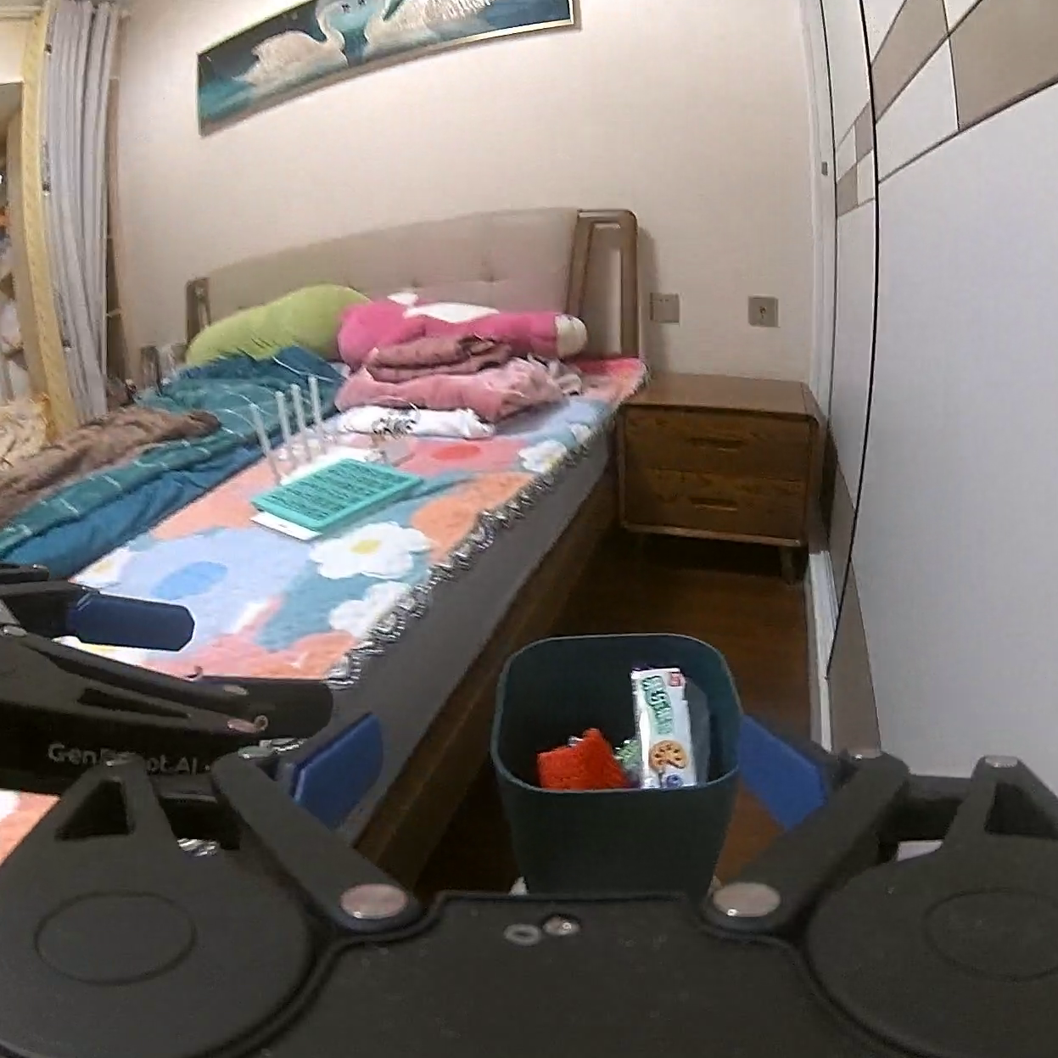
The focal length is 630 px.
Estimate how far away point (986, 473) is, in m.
0.39
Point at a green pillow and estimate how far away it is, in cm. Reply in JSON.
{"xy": [305, 317], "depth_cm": 164.5}
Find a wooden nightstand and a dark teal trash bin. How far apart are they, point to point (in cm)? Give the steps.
Wooden nightstand: at (720, 459), depth ≈ 148.7 cm
Dark teal trash bin: at (579, 842), depth ≈ 50.0 cm
Difference in the image plane ≈ 61.8 cm
Depth difference = 148.7 − 50.0 = 98.7 cm
Total distance = √(difference in the image plane² + depth difference²) = √(61.8² + 98.7²) = 116.5 cm
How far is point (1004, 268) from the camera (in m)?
0.33
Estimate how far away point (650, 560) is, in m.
1.72
